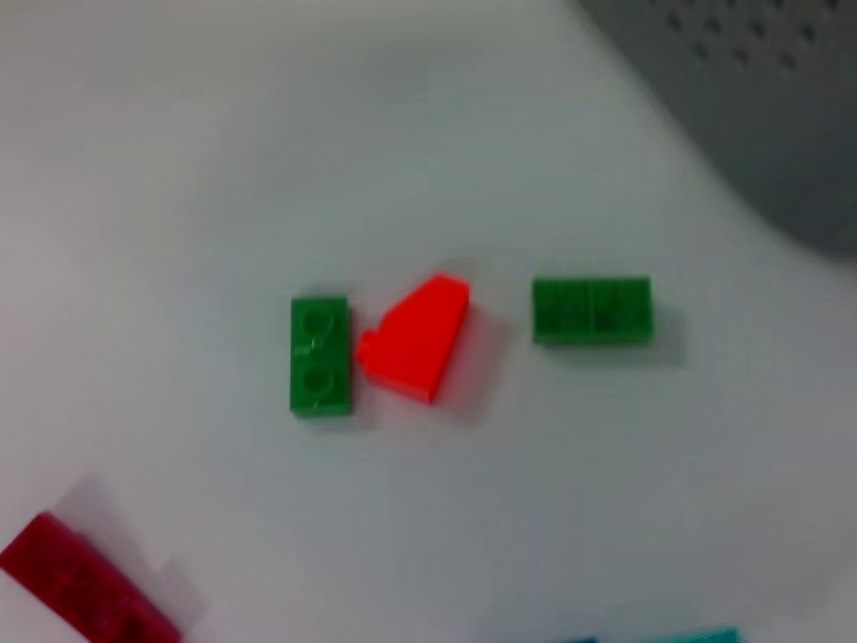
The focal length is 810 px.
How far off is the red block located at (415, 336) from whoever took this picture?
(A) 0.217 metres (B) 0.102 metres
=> A
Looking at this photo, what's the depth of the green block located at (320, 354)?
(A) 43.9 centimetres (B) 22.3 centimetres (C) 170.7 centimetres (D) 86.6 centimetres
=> B
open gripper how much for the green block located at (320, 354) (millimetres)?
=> 16 millimetres
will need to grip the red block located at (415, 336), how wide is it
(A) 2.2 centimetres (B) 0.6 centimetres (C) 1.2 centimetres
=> A
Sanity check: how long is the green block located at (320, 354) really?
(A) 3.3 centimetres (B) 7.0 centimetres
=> A
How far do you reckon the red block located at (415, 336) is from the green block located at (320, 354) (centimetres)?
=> 2.8 centimetres
